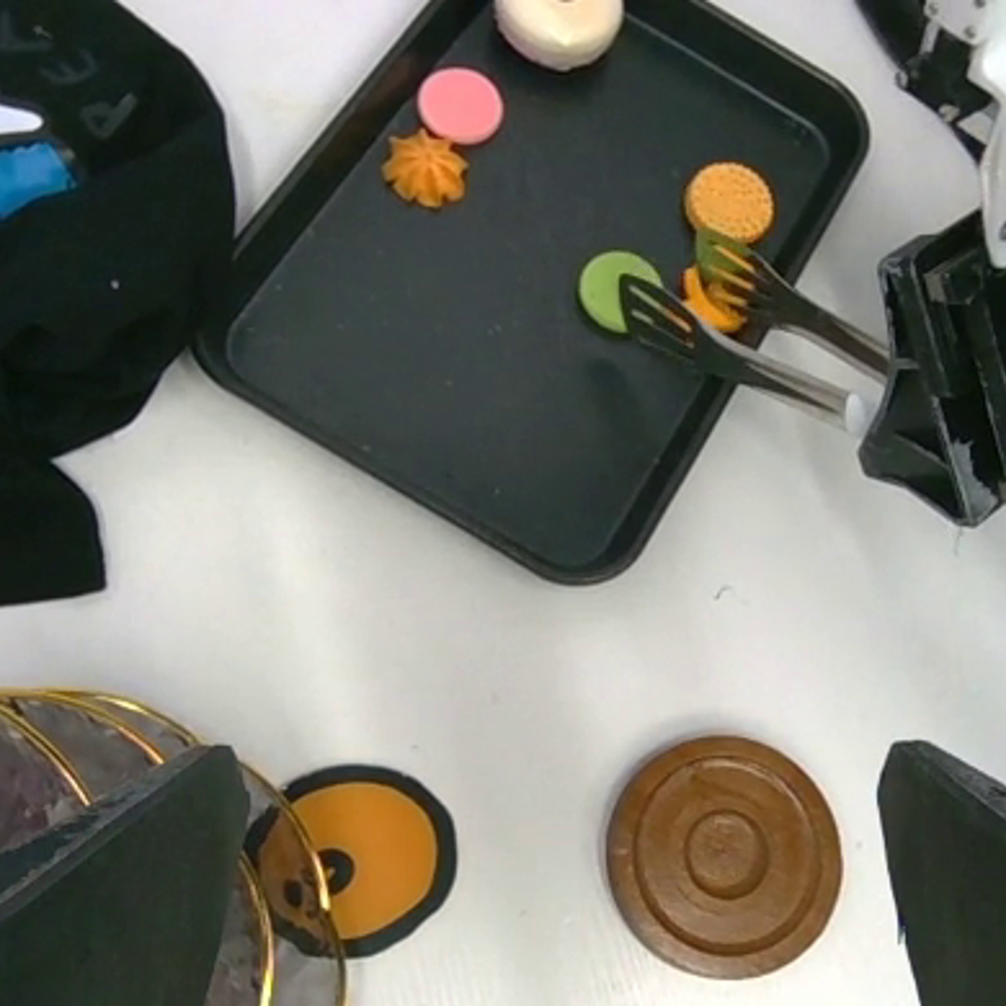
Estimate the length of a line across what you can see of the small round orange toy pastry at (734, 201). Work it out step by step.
Actual size ≈ 5.0 cm
Edges: (686, 188), (776, 212)
Size in pixels = √((776 - 686)² + (212 - 188)²) = 93 px
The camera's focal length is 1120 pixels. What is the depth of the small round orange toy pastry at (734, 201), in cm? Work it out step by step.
Depth = focal length × actual size / size in pixels = 1120 × 5.0 / 93 = 60.2 cm
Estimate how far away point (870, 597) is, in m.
0.564
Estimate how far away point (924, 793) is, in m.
0.130
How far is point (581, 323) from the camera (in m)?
0.572
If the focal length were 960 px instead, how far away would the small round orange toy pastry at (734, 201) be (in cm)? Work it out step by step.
Depth = focal length × actual size / size in pixels = 960 × 5.0 / 93 = 51.6 cm
